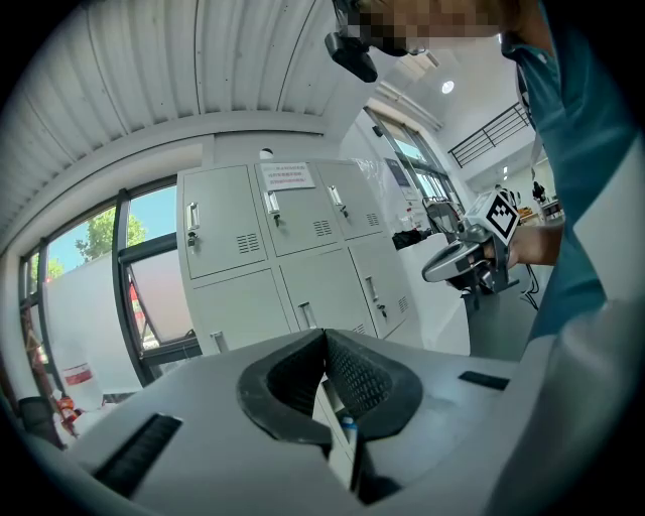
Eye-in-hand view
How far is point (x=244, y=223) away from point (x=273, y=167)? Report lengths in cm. 30.1
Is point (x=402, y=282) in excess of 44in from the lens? no
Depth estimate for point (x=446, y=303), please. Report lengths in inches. 31.2
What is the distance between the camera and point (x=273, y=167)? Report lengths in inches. 23.9
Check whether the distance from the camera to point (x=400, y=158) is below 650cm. yes
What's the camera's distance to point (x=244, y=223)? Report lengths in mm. 511
